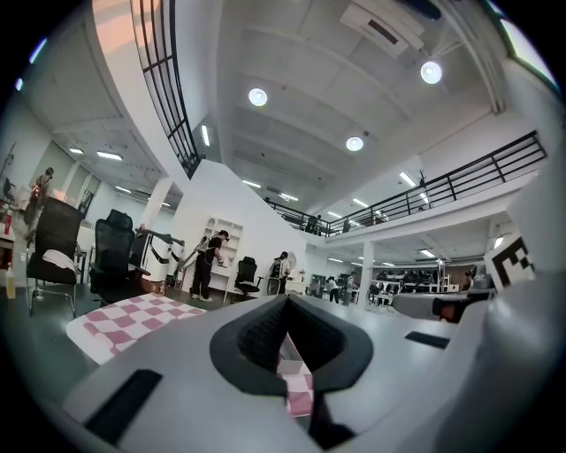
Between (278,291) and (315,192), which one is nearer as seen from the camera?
(278,291)

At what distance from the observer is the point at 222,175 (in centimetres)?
357.5

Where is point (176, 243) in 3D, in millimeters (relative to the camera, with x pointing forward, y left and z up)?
(2472, 2386, -331)

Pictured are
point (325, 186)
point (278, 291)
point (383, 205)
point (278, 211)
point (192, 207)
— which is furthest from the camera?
point (325, 186)

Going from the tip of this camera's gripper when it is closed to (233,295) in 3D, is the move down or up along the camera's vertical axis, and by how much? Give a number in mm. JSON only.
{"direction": "down", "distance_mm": 1540}

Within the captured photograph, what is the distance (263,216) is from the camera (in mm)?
3722

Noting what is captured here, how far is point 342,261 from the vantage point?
5.719 meters

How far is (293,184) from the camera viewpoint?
6630 mm

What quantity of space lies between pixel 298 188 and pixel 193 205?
16.498 feet

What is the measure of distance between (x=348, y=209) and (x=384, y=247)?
269.6 cm

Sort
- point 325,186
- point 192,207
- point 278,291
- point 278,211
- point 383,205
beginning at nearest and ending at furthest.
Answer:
point 278,291 < point 192,207 < point 383,205 < point 278,211 < point 325,186

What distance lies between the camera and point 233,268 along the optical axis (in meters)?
3.096

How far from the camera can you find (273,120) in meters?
3.913

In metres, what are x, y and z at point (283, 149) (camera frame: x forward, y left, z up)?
(4.904, 0.063, 3.192)

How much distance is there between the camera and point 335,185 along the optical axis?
5.585m

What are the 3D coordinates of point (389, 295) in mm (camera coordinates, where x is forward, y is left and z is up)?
(2994, -2950, -1877)

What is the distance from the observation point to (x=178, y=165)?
2572mm

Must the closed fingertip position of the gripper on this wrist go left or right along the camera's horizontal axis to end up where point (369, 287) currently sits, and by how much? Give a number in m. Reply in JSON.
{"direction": "right", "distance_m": 2.384}

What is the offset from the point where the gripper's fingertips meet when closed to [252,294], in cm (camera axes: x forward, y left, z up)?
(298.8, 81.7, -157.9)

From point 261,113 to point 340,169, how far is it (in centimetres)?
378.0

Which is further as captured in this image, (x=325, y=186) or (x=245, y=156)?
(x=325, y=186)

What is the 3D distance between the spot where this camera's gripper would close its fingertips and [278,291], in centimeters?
292.1

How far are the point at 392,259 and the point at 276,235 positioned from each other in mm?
4563

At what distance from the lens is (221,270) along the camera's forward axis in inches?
112.02

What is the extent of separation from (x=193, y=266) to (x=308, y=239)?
4.049m

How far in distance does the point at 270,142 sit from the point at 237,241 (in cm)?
403.8

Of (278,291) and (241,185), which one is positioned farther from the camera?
(241,185)
